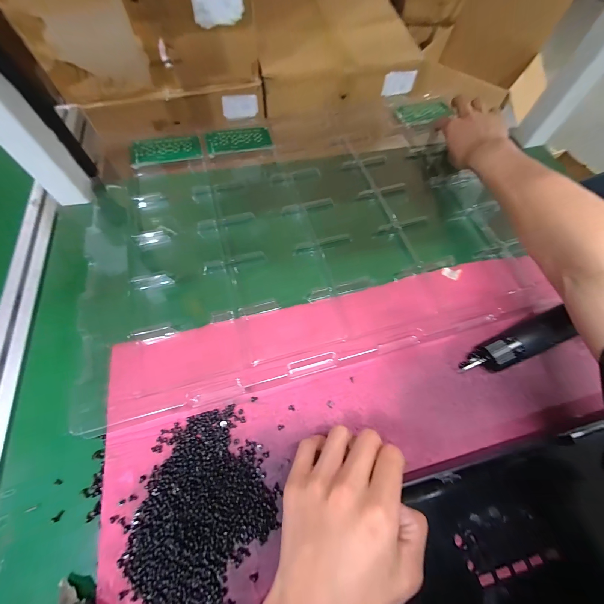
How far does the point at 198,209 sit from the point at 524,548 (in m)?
0.510

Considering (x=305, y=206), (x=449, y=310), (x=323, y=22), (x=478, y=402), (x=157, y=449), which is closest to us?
(x=157, y=449)

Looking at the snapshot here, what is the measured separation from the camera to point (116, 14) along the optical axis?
0.584 metres

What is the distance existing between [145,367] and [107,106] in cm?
79.8

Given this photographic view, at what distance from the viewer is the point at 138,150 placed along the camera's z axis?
0.425 metres

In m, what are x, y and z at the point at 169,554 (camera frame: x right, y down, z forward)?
(-0.105, 0.202, 0.217)

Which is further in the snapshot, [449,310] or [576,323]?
[449,310]

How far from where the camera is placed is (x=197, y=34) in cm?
65.1

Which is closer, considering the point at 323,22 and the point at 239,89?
the point at 239,89

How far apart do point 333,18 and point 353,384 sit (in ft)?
3.939

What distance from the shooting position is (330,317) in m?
0.321

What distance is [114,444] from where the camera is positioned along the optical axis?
10.15 inches

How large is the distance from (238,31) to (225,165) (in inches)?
20.33

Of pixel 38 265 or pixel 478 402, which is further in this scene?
pixel 38 265

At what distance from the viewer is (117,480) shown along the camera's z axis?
24.4cm

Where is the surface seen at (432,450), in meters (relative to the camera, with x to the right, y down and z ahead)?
(0.127, 0.145, 0.265)

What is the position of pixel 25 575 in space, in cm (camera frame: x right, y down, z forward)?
(-23.0, 22.7, 22.6)

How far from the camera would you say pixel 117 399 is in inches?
10.83

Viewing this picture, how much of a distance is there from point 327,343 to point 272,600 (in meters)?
0.203

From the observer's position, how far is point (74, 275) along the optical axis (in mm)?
357

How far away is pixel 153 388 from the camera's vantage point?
284 mm

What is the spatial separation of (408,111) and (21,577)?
77.0cm

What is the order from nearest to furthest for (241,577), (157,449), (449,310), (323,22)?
(241,577) → (157,449) → (449,310) → (323,22)
